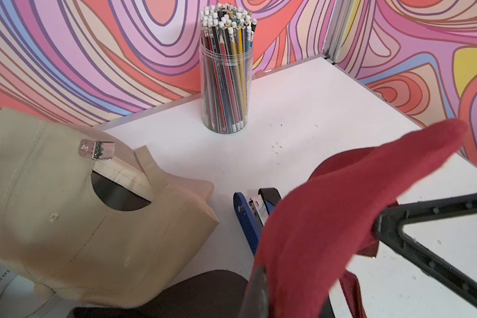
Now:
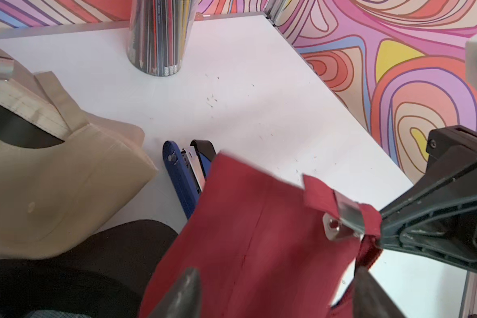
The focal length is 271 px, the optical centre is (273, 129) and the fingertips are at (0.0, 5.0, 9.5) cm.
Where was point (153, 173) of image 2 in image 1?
[215, 222]
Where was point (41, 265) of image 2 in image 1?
[131, 314]
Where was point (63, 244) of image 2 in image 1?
[147, 294]
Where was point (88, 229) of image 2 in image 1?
[166, 279]
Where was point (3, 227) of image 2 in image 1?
[107, 279]
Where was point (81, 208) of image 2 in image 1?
[160, 260]
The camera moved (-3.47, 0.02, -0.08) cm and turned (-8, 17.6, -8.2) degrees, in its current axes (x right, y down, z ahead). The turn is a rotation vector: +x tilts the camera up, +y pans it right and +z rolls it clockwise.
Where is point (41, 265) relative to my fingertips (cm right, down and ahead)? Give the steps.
Same point in image 1: (131, 314)
Lens distortion: small
Corrected for the turn = (131, 314) rotated by (8, -17.6, 8.2) degrees = (-9, 270)
Disparity in x = -9 - 41 = -50 px
Pixels from centre = -9 - 273 = -282 px
Depth = (focal length · move right - pixels from centre · move ahead) / disparity = (271 · (-3.47) - (-282) · (-0.08)) / (-50) = (-940.37 - 22.56) / (-50) = -962.93 / (-50) = 19.3 cm
Right of the camera ≈ -16.6 cm
Down from the camera ≈ 9.1 cm
Offset = (right, down, depth) - fingertips = (-16.6, 9.1, 19.3) - (0.0, 5.0, 9.5) = (-16.6, 4.1, 9.8) cm
Between the fingers? no
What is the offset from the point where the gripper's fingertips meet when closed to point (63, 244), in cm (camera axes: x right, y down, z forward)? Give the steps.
Same point in image 1: (147, 294)
Lens distortion: small
Corrected for the turn = (147, 294) rotated by (8, -17.6, 8.2) degrees = (15, 249)
Disparity in x = 15 - 63 = -48 px
Pixels from centre = 15 - 273 = -258 px
Depth = (focal length · move right - pixels from centre · move ahead) / disparity = (271 · (-3.47) - (-258) · (-0.08)) / (-48) = (-940.37 - 20.64) / (-48) = -961.01 / (-48) = 20.0 cm
Right of the camera ≈ -15.5 cm
Down from the camera ≈ 7.9 cm
Offset = (right, down, depth) - fingertips = (-15.5, 7.9, 20.0) - (0.0, 5.0, 9.5) = (-15.5, 2.9, 10.5) cm
Between the fingers? no
